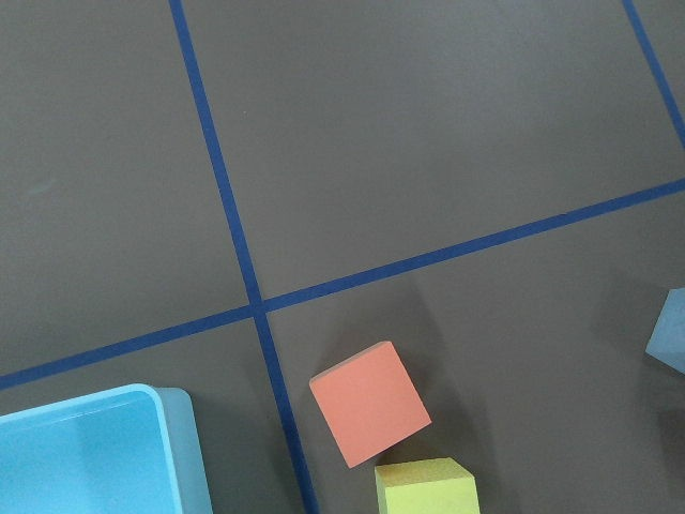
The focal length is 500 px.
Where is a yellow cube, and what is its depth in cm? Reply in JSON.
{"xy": [434, 486], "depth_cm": 32.5}
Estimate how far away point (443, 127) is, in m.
0.428
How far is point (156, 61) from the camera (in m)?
0.424
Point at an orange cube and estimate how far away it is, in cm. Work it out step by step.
Location: (371, 407)
Edges: (347, 358), (390, 444)
Size in the image = √((390 − 347)² + (444 − 358)²) = 96 px
True size ≈ 6.2 cm
Distance from the camera = focal length × true size / size in the image = 500 × 6.2 / 96 = 32.3 cm
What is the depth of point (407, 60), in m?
0.437
